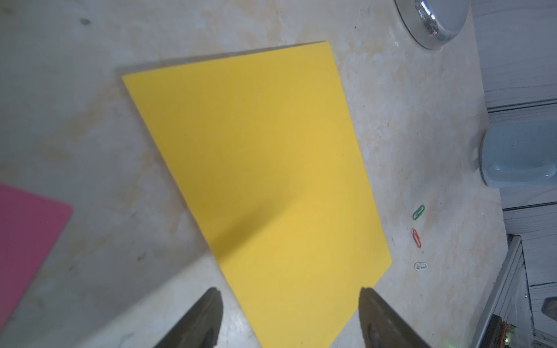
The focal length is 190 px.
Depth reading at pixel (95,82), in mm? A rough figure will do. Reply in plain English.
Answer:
88 millimeters from the camera.
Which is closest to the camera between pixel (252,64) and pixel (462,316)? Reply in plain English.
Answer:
Pixel (252,64) sits closer.
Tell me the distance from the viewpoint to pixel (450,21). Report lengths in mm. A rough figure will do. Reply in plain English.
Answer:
I'd estimate 224 millimeters.
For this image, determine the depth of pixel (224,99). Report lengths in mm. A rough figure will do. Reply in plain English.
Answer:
Somewhere near 116 millimeters.
